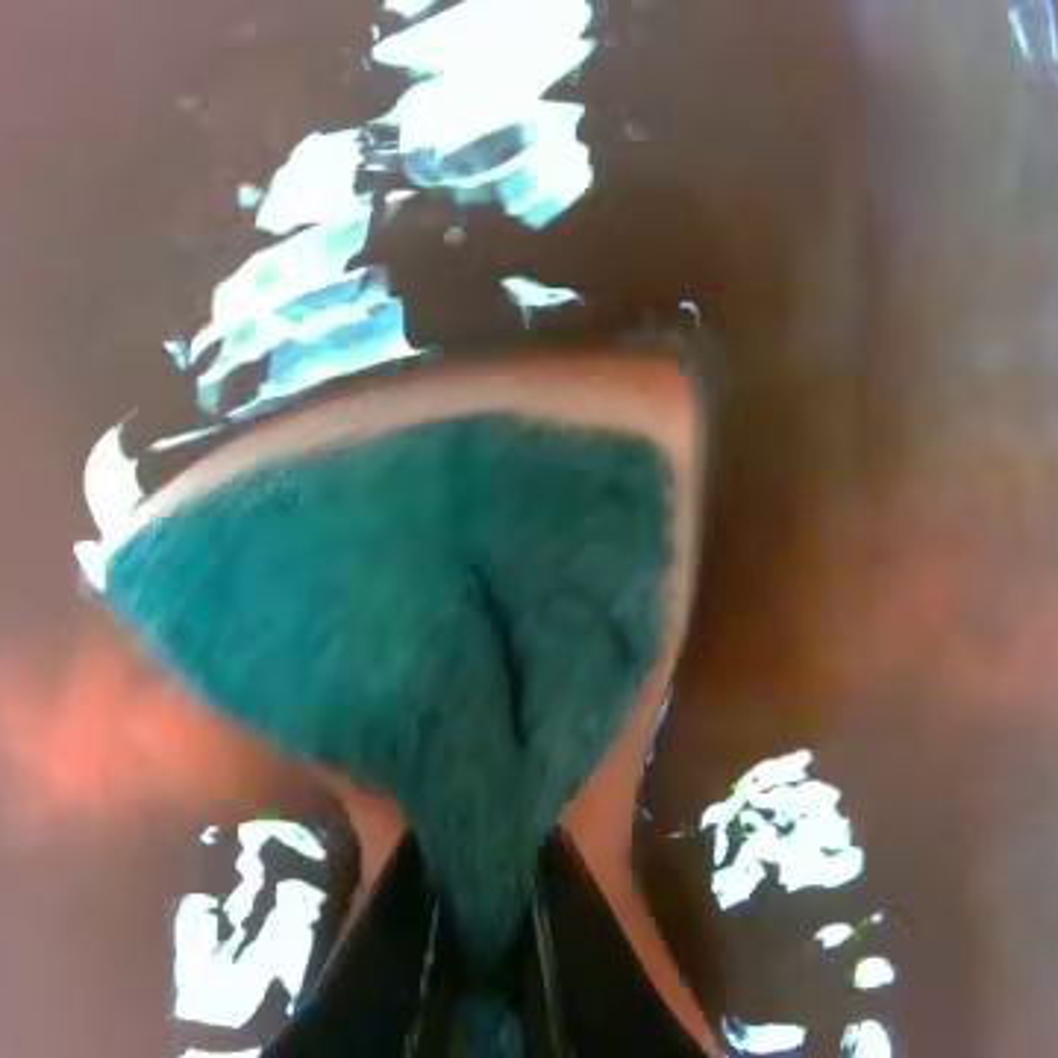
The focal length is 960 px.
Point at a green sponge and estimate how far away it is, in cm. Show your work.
Location: (395, 598)
Edges: (307, 757), (619, 433)
Span in the image = sqrt((619 - 307)^2 + (757 - 433)^2) = 450 px
True span ≈ 4.2 cm
Depth = focal length * true span / span in the image = 960 * 4.2 / 450 = 9.0 cm
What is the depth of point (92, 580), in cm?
10.5
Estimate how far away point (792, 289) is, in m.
0.093
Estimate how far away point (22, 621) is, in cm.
10.7
